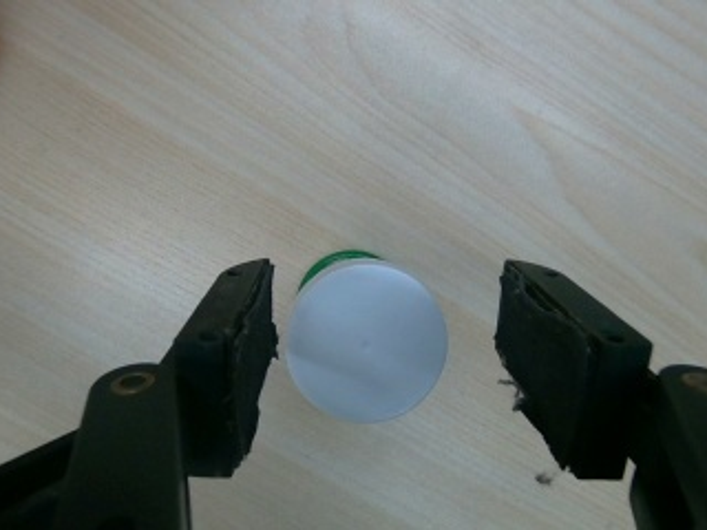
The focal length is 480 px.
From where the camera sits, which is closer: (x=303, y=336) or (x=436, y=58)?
(x=303, y=336)

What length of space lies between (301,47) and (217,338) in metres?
0.124

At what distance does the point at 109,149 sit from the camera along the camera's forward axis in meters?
0.160

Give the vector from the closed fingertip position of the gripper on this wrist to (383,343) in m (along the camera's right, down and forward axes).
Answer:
(0.001, 0.013, 0.003)

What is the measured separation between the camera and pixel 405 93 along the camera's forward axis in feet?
0.542

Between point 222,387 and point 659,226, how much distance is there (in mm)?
171

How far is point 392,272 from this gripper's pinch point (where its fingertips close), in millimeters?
6

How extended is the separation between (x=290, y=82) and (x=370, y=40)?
1.20 inches

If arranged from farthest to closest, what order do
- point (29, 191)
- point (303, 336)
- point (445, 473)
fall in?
point (445, 473) > point (29, 191) > point (303, 336)

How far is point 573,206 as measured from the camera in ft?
0.568

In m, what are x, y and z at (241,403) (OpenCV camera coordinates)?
(-0.018, 0.022, 0.077)

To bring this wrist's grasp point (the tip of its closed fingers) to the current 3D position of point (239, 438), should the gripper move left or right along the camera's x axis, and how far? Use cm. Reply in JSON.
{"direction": "left", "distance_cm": 2.4}

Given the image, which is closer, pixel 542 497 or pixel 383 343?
pixel 383 343

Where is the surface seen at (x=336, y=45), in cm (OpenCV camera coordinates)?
(-0.6, -7.5, 16.2)

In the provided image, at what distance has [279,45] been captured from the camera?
161 millimetres

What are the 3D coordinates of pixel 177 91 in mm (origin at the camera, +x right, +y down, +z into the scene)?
(-59, -58, 160)

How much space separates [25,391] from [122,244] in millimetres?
63

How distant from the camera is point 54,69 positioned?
15.6 cm

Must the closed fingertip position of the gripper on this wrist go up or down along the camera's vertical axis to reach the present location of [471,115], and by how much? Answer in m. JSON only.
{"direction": "up", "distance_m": 0.058}

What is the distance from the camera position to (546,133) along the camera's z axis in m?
0.170

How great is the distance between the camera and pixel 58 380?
6.51 inches

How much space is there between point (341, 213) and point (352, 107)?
0.036m

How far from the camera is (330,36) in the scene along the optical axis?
162mm

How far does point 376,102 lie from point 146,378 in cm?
12.6

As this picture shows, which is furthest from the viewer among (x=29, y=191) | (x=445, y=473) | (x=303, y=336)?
(x=445, y=473)

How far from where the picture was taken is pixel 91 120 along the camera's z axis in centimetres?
15.8

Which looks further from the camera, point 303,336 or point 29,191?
point 29,191
